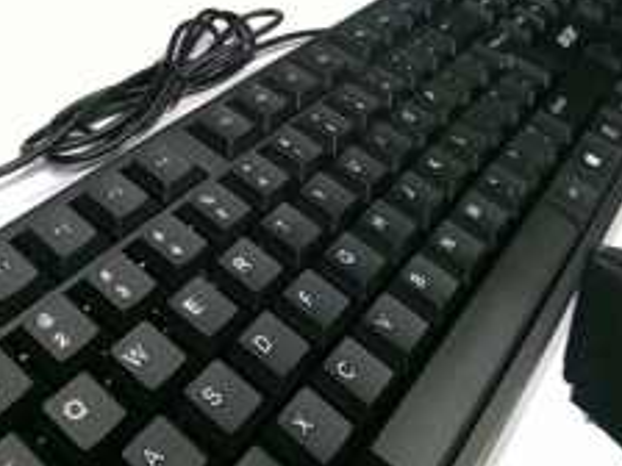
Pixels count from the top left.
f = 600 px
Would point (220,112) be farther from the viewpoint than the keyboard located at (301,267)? Yes
